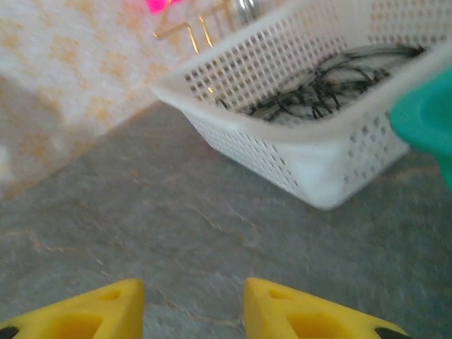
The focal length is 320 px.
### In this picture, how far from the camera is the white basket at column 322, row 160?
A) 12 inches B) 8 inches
B

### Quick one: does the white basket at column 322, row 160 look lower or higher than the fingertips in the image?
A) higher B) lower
A

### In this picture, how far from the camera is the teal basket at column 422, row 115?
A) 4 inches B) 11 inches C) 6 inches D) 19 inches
C

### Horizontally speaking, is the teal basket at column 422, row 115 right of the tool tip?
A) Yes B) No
A

